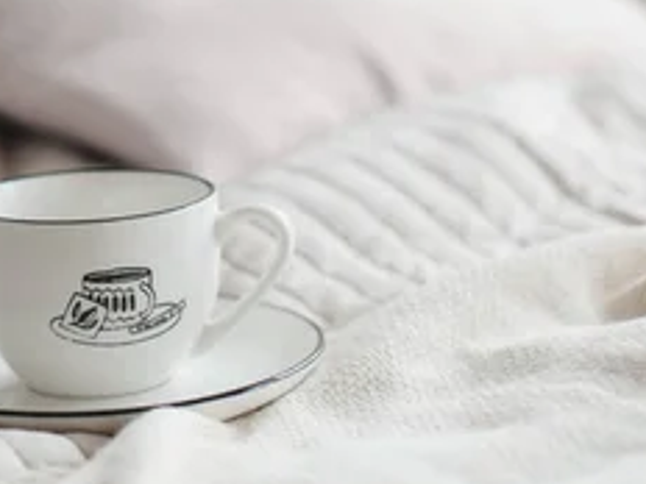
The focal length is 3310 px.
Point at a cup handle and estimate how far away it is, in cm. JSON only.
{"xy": [263, 279], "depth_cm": 118.1}
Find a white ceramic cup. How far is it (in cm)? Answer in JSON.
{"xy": [104, 273], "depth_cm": 112.9}
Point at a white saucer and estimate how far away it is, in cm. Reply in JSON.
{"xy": [4, 401], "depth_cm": 114.7}
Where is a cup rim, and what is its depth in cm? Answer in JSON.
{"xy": [87, 221], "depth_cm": 112.9}
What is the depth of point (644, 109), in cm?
150.8
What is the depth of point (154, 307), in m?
1.13
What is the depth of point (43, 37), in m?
1.61
